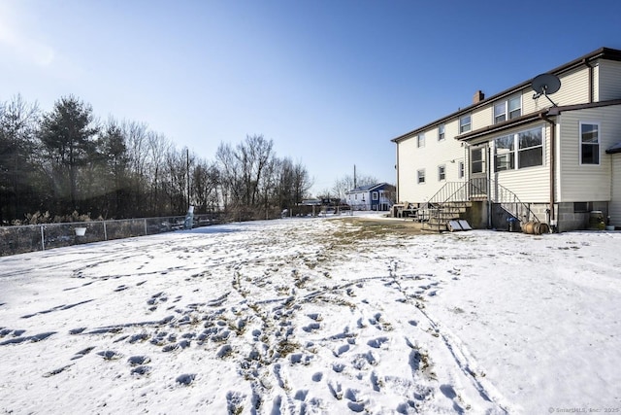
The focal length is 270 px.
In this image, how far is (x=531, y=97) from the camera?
38.8 feet

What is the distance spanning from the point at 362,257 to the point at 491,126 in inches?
359

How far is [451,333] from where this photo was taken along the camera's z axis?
279 cm

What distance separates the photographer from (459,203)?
1161 cm

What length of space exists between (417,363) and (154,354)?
7.94ft

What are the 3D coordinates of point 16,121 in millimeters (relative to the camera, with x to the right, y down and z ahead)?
(-19432, -5698, 17891)

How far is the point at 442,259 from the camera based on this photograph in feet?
19.6

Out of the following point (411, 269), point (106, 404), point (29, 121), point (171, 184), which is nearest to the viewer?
point (106, 404)

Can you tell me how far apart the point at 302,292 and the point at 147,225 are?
43.3ft

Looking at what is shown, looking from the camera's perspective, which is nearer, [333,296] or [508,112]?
[333,296]

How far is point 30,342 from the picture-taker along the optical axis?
113 inches

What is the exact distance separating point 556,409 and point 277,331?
7.60 ft

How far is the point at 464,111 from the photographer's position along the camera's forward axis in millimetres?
15461

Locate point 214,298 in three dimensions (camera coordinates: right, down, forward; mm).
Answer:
(-1405, 1340, 3984)

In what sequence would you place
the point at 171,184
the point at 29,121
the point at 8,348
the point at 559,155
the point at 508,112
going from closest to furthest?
the point at 8,348 < the point at 559,155 < the point at 508,112 < the point at 29,121 < the point at 171,184

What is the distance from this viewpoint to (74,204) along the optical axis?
20.0m

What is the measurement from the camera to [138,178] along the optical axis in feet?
79.5

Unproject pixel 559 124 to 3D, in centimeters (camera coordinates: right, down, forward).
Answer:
(842, -279, 917)

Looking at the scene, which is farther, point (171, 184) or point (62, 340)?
point (171, 184)

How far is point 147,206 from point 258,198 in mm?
14638

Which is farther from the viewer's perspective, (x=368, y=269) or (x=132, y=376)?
(x=368, y=269)

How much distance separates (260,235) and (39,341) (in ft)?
30.3

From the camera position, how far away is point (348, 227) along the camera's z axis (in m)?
14.1
